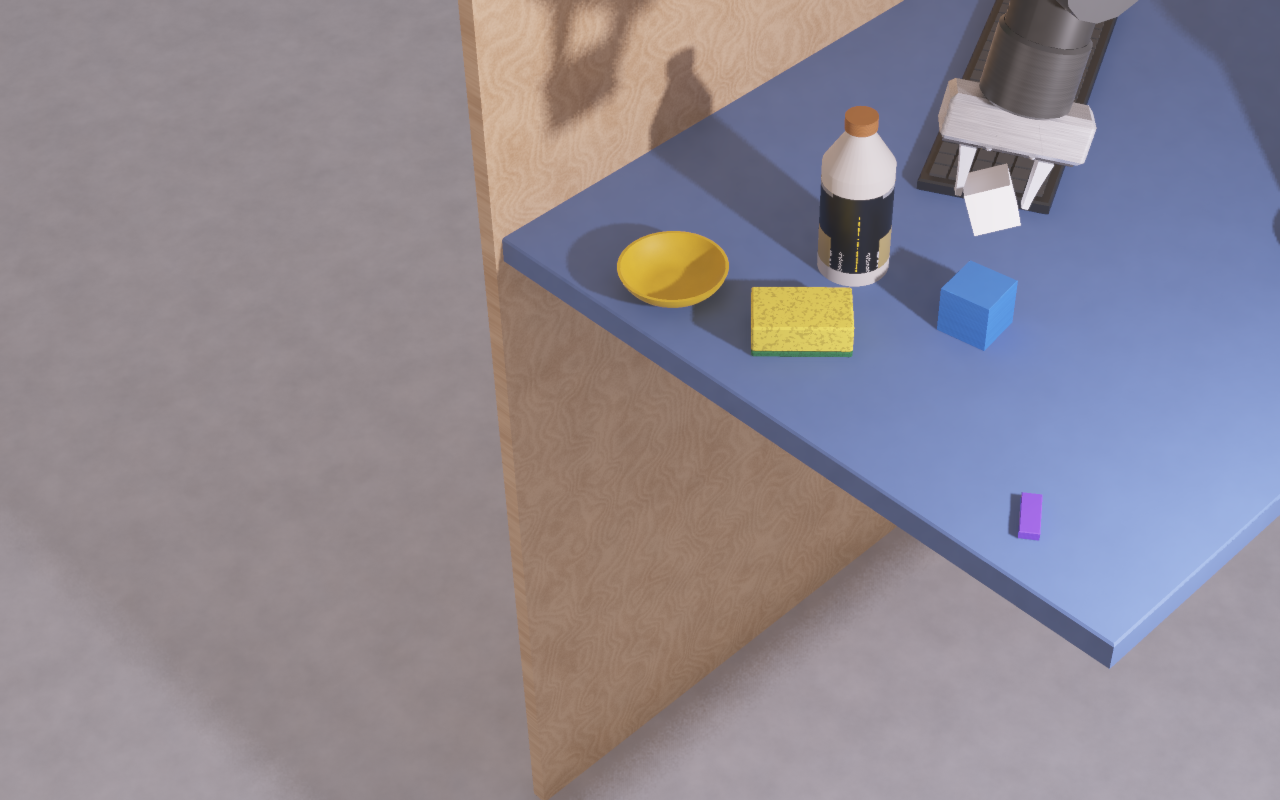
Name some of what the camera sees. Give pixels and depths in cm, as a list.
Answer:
- sponge (802, 322): 182.4 cm
- block (1030, 516): 168.1 cm

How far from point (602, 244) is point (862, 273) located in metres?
0.25

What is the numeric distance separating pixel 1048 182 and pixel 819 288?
29.5 cm

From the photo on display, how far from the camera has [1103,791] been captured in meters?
2.58

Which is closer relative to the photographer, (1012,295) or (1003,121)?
(1003,121)

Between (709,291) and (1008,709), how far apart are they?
3.384 feet

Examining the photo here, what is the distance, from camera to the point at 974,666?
2726mm

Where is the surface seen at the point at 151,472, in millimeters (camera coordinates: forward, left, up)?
(3028, 718, -107)

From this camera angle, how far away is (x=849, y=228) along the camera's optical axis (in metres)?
1.87

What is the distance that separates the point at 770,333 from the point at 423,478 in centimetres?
127.1

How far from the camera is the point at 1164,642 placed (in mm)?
2749

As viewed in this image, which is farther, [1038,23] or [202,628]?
[202,628]

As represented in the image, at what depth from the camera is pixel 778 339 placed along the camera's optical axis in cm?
182.8

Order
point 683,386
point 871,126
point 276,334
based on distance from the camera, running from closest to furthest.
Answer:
point 871,126 → point 683,386 → point 276,334

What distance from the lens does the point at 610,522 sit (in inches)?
93.23

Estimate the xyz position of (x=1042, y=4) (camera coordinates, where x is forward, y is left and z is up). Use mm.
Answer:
(1480, -289, 284)

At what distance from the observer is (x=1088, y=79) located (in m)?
2.12

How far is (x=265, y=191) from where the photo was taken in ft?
11.56
